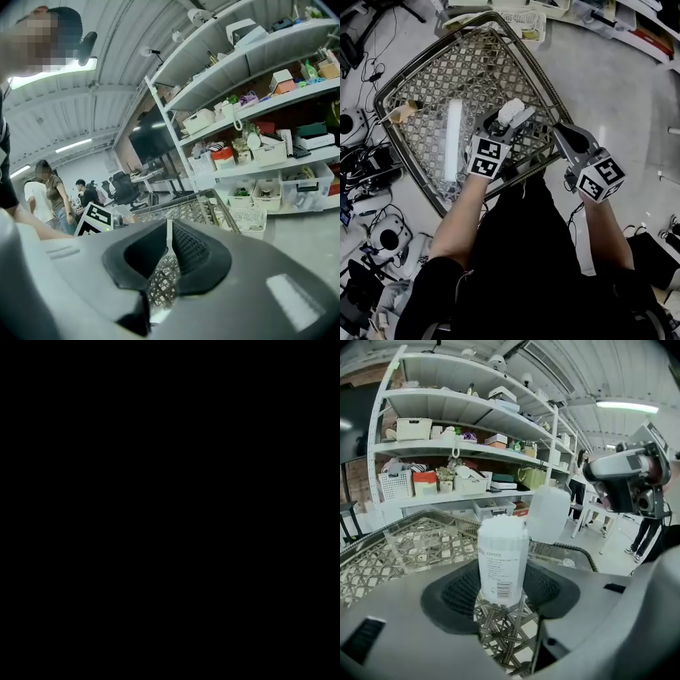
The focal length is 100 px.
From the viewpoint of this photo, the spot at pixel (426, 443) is 47.4 centimeters away.
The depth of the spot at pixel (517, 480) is 146.6 centimeters.
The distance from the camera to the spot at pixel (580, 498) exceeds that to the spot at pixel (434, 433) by 130.0 centimeters.
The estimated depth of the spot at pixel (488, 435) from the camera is 127.4 centimeters.
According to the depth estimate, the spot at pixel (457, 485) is 81.9 centimeters from the camera.
